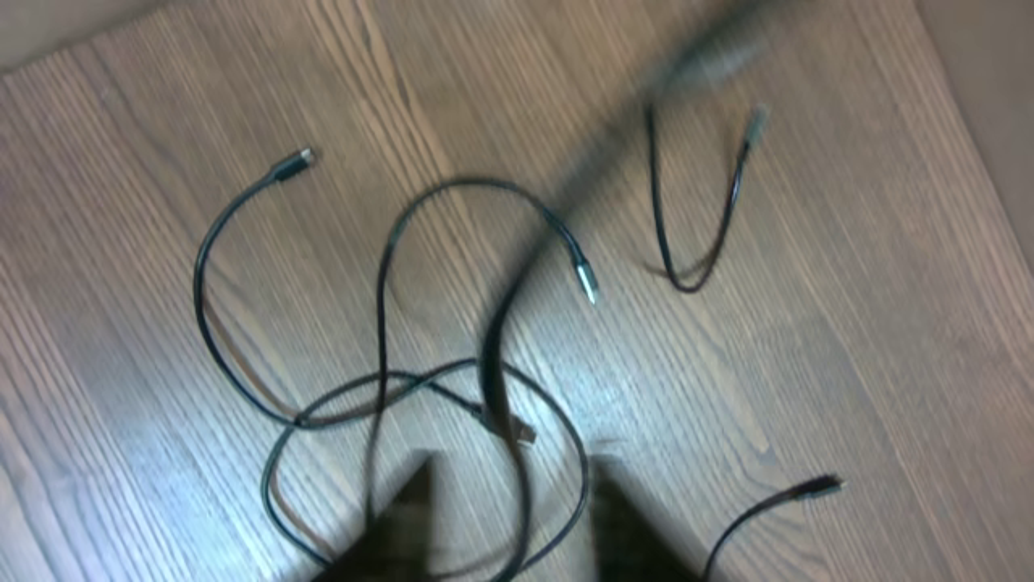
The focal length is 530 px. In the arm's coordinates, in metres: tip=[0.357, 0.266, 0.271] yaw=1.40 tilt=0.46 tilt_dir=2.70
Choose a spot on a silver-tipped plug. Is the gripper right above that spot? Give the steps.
Silver-tipped plug: at (584, 267)
Going straight down, the gripper lands at: (464, 334)
Gap right in the picture ≈ 0.085 m
Gap up in the picture ≈ 0.047 m
Picture right, in the arm's axes = (cos(yaw), sin(yaw)) = (cos(1.40), sin(1.40)) = (0.170, 0.985)
Picture up, in the arm's axes = (-sin(yaw), cos(yaw)) = (-0.985, 0.170)
Move = gap right × picture right + gap up × picture up = 0.085 × (0.170, 0.985) + 0.047 × (-0.985, 0.170) = (-0.032, 0.092) m
New position = tip + move = (0.357, 0.266) + (-0.032, 0.092) = (0.325, 0.358) m
Length of the move = √((-0.032)² + 0.092²) = 0.097 m
Lined up (within 0.02 m)? 0.097 ≥ 0.02, so no
